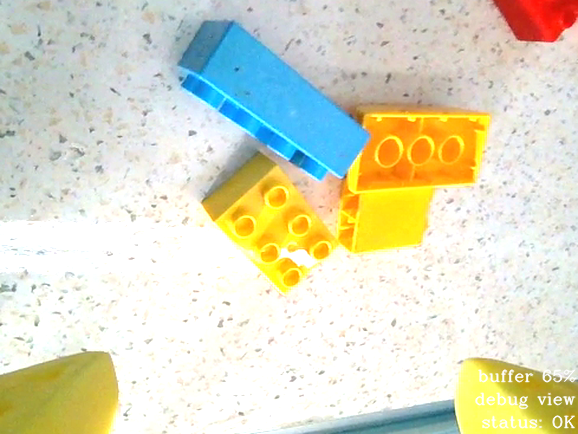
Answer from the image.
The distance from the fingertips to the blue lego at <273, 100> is 8.6 centimetres.
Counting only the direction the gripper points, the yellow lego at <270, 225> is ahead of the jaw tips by 8.6 centimetres.
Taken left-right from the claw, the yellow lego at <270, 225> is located 0.6 centimetres to the left.
